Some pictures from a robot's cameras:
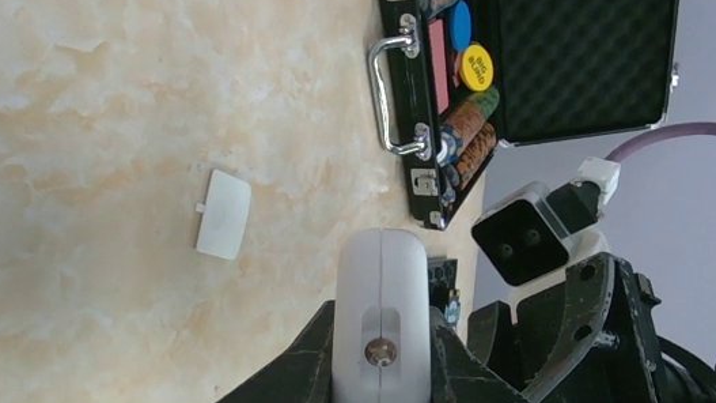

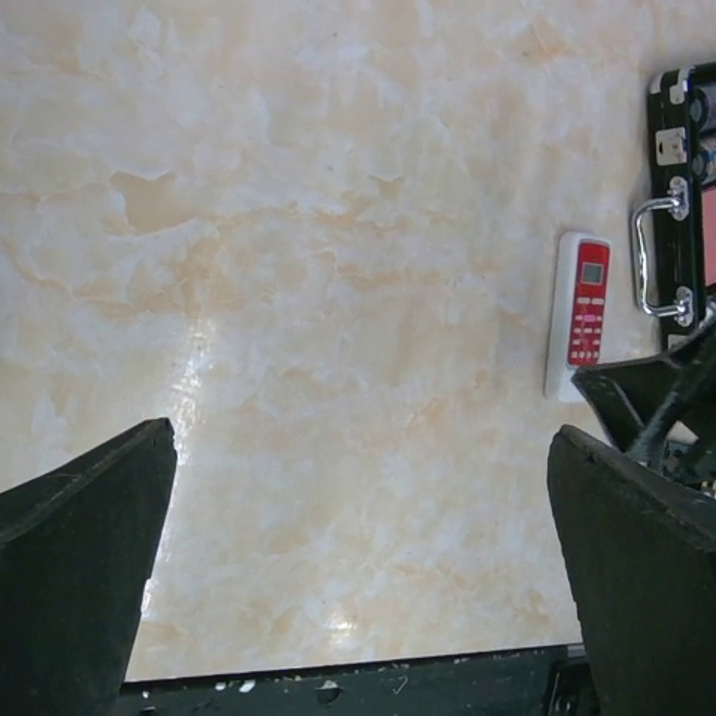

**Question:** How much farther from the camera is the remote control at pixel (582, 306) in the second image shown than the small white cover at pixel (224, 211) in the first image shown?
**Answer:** 0.153 metres

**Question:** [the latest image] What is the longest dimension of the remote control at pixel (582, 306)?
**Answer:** 0.136 metres

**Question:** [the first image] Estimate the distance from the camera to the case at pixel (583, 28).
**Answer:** 0.680 metres

